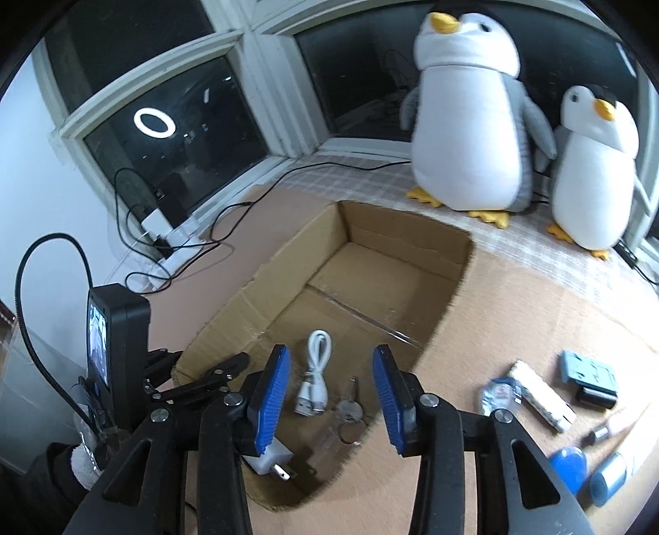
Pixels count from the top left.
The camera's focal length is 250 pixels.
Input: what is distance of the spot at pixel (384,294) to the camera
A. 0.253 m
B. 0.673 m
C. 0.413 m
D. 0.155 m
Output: A
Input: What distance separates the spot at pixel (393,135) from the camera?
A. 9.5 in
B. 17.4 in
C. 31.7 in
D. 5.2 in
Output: B
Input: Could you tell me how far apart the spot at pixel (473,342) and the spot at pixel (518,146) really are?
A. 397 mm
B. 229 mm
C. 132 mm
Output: B
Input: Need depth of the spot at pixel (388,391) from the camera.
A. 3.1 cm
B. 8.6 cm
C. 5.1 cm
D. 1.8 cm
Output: B
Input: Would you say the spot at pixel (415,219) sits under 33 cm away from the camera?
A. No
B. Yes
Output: B
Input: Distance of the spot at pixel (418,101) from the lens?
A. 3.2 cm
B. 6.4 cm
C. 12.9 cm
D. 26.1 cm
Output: D
